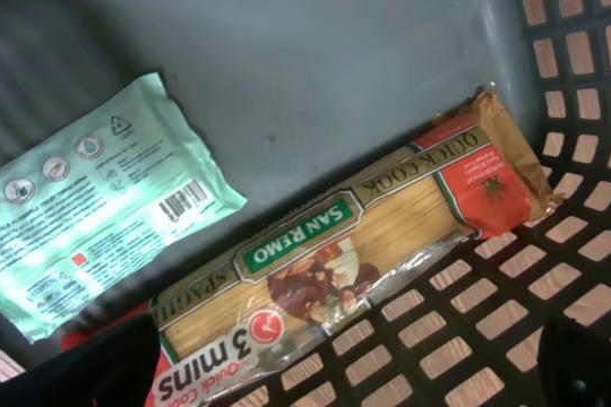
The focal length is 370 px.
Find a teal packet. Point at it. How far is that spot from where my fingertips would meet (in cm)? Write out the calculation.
Where the fingertips would meet: at (339, 334), depth ~ 9.5 cm
Teal packet: at (117, 188), depth ~ 18.6 cm
Forward = object depth - fingertip depth = 18.6 - 9.5 = 9.1 cm
Right of the fingertips ~ -11.4 cm
Down from the fingertips ~ -4.2 cm
Straight-line distance = sqrt(forward**2 + right**2 + down**2) = sqrt(9.1**2 + (-11.4)**2 + (-4.2)**2) = 15.2 cm
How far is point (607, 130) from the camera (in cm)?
22.3
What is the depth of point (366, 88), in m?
0.23
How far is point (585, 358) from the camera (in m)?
0.07
